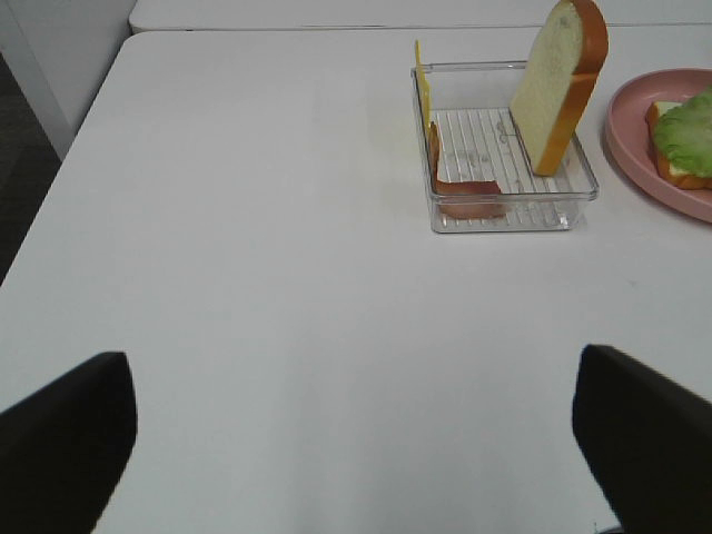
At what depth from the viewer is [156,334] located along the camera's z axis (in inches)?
15.91

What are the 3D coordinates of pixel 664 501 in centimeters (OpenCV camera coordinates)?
(5.2, 4.3, 9.2)

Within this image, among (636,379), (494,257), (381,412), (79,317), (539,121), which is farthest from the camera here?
(539,121)

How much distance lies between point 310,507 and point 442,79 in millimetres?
414

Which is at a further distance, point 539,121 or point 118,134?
point 118,134

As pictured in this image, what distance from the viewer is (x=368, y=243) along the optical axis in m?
0.462

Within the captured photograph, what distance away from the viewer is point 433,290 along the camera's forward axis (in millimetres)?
429

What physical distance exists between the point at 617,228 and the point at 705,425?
0.425 m

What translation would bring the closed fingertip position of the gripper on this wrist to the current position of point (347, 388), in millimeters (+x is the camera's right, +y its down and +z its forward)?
(-4, 68, 255)

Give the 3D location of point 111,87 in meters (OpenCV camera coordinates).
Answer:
(-0.265, -0.170, 0.605)

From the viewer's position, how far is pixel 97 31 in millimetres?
603

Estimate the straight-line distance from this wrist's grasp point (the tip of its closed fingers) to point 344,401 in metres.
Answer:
0.260

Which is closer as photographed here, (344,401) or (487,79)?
(344,401)

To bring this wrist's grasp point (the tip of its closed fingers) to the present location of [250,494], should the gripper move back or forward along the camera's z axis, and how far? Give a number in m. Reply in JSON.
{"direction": "forward", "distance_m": 0.211}

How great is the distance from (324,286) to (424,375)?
0.347 feet

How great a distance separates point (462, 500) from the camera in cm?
32.9

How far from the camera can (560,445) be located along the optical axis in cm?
35.1

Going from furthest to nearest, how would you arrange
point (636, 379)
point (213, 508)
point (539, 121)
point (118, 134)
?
point (118, 134)
point (539, 121)
point (213, 508)
point (636, 379)

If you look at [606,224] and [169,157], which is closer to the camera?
[606,224]

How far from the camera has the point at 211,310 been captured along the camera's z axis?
41.7 centimetres

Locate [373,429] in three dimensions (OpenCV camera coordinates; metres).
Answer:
(0.012, 0.122, 0.357)

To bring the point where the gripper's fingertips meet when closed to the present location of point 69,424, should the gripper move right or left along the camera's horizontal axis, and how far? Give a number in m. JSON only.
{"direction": "left", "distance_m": 0.049}

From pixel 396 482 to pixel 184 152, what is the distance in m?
0.361

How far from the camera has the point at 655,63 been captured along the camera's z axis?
63.0 centimetres

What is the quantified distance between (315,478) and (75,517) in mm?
260

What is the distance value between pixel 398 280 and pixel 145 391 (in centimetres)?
20.0

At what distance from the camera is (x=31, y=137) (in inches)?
67.52
